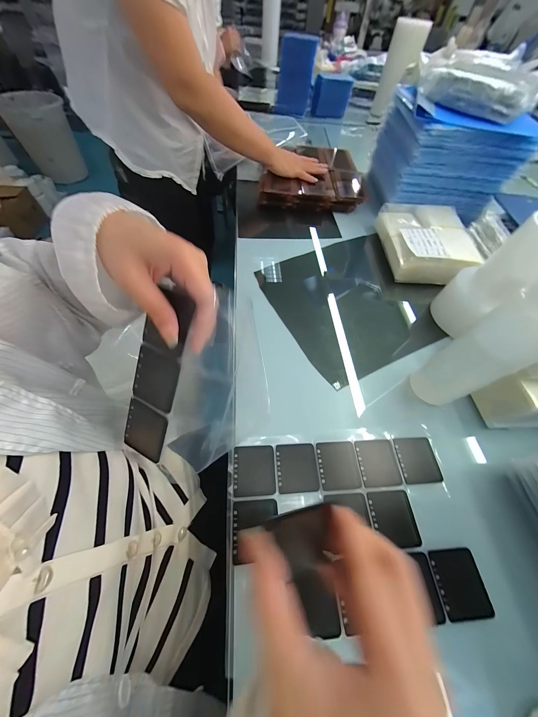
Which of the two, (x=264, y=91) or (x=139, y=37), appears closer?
(x=139, y=37)

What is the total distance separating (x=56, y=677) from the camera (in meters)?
0.155

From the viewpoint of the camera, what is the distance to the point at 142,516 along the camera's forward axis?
27.8cm

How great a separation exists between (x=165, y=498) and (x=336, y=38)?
2.329 metres

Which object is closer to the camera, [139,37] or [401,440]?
[401,440]

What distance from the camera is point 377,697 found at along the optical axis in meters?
0.094

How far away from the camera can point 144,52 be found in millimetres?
453

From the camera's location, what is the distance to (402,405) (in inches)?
17.39

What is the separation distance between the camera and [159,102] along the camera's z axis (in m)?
0.539

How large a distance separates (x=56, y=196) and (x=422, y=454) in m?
2.547

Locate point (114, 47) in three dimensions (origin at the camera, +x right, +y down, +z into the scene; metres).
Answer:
(-0.312, -0.627, 0.468)

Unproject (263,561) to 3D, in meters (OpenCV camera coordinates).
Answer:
(-0.003, 0.117, 0.134)

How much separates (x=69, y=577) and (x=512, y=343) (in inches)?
17.75

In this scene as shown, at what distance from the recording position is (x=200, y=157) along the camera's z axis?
71.7 cm

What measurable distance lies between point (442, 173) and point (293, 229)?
341 millimetres

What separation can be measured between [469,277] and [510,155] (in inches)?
12.62

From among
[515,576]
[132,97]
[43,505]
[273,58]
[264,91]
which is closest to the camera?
[43,505]

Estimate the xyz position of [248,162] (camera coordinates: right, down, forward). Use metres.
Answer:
(-0.058, -0.570, 0.677)

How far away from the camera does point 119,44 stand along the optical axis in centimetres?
46.0

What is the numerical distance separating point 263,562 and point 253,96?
1.786m

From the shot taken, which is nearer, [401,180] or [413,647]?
[413,647]

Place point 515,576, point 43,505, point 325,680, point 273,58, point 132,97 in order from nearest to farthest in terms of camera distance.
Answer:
point 325,680 < point 43,505 < point 515,576 < point 132,97 < point 273,58

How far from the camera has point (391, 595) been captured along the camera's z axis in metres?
0.123
